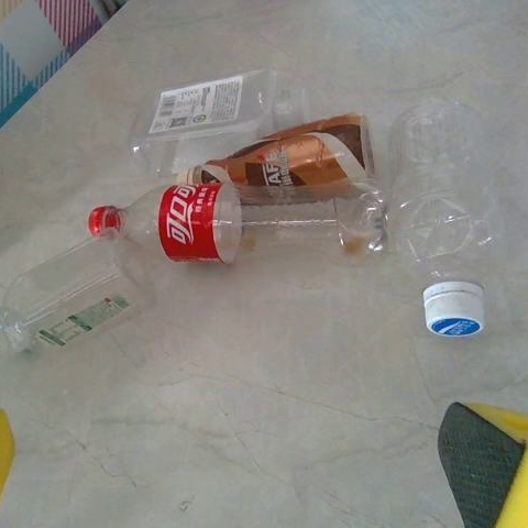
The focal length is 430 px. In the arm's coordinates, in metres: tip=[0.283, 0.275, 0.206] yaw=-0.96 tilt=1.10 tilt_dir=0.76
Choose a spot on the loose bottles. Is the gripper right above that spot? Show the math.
Loose bottles: pixel (202, 219)
Where the gripper would land: (323, 515)
Gap right in the picture ≈ -0.054 m
Gap up in the picture ≈ 0.183 m
Picture right, in the arm's axes = (cos(yaw), sin(yaw)) = (cos(-0.96), sin(-0.96)) = (0.574, -0.819)
Picture up, in the arm's axes = (-sin(yaw), cos(yaw)) = (0.819, 0.574)
Move = gap right × picture right + gap up × picture up = -0.054 × (0.574, -0.819) + 0.183 × (0.819, 0.574) = (0.119, 0.149) m
Target = tip + move = (0.283, 0.275) + (0.119, 0.149) = (0.402, 0.424) m
Distance to move = √(0.119² + 0.149²) = 0.191 m
Lined up (within 0.02 m)? 0.191 ≥ 0.02, so no
